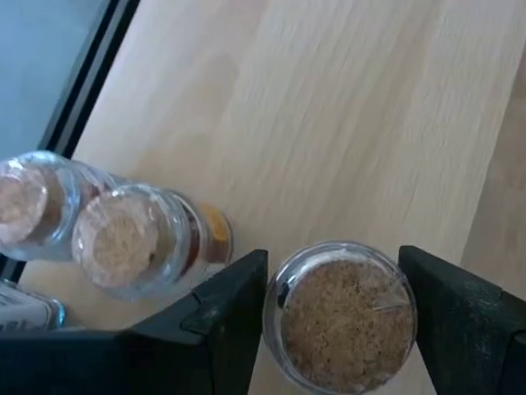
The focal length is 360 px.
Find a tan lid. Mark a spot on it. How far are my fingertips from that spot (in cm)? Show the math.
Where the fingertips would meet: pixel (331, 262), depth ≈ 11.0 cm
Tan lid: pixel (19, 193), depth ≈ 11.7 cm
Ahead = object depth − fingertip depth = 11.7 − 11.0 = 0.7 cm
Right of the fingertips ≈ -10.4 cm
Down from the fingertips ≈ -2.1 cm
Straight-line distance = √(ahead² + right² + down²) = √(0.7² + (-10.4)² + (-2.1)²) = 10.6 cm
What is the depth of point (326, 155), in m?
0.17
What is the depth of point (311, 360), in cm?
7.9
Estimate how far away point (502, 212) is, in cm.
19.2
